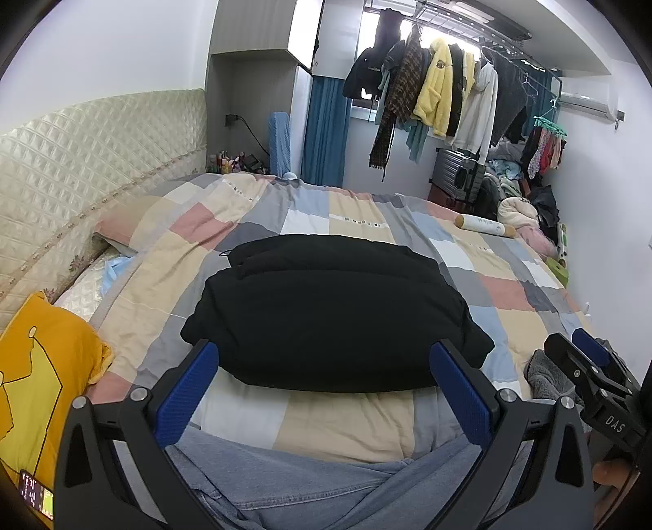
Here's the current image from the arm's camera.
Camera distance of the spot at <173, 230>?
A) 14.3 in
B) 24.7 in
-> B
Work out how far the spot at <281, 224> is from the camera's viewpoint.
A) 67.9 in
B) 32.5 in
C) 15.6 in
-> B
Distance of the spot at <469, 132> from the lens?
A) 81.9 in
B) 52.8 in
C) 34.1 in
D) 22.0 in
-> B
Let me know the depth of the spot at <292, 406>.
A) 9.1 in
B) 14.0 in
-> B
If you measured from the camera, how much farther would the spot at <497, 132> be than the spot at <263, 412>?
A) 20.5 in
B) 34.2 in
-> B
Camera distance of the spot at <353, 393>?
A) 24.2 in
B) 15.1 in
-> B
